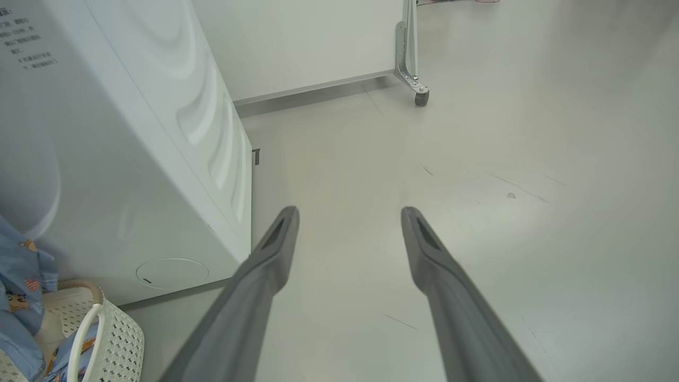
- pixel of the castor leg: x=414, y=79
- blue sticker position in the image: not visible
